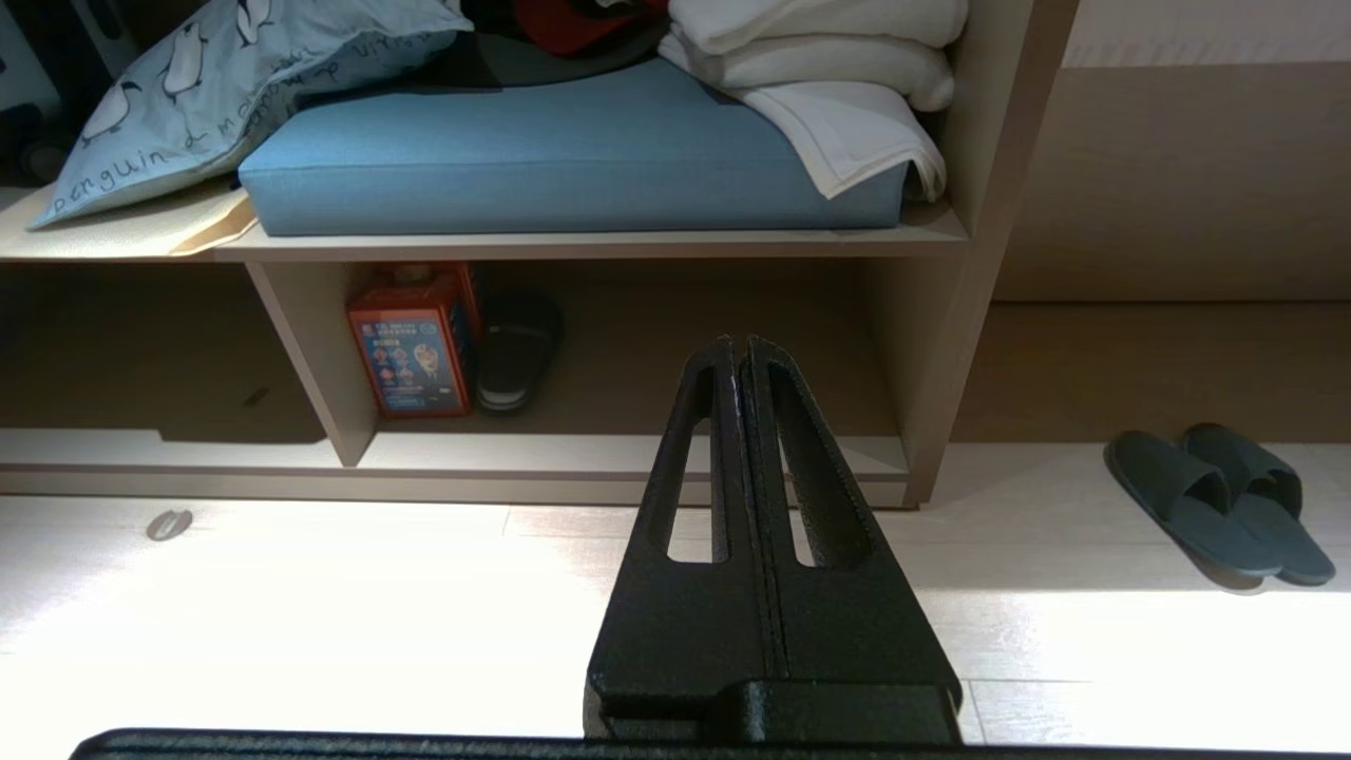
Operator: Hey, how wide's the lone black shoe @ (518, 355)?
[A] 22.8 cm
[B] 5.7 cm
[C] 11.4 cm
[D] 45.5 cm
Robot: [C] 11.4 cm
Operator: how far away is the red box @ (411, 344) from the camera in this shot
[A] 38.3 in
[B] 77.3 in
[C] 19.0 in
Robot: [A] 38.3 in
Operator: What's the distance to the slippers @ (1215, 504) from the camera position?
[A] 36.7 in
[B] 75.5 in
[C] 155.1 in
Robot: [A] 36.7 in
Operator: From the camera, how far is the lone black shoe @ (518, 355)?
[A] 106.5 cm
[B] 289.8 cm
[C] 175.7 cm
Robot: [A] 106.5 cm
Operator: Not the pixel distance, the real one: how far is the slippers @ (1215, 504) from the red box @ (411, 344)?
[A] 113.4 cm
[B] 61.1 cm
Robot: [A] 113.4 cm
